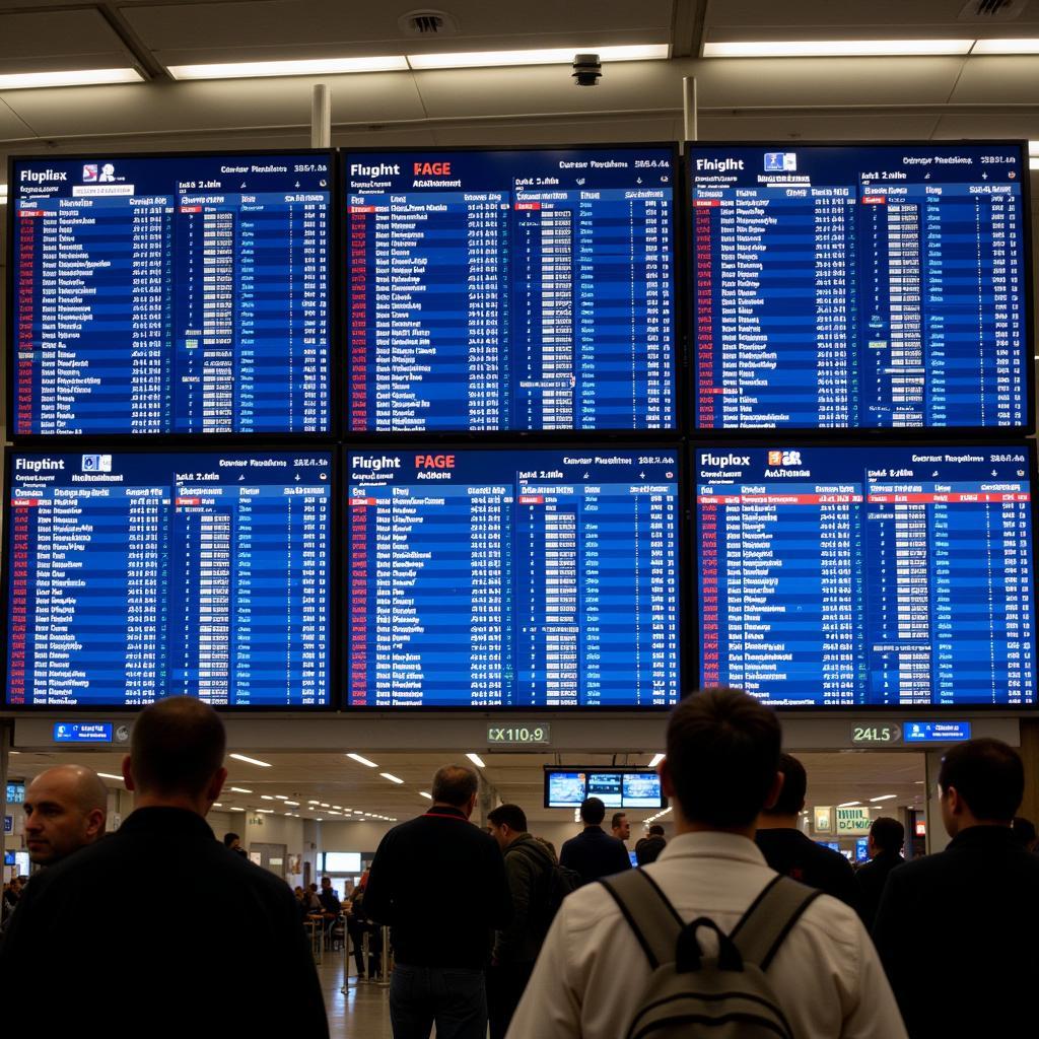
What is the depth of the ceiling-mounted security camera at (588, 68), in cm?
701.6
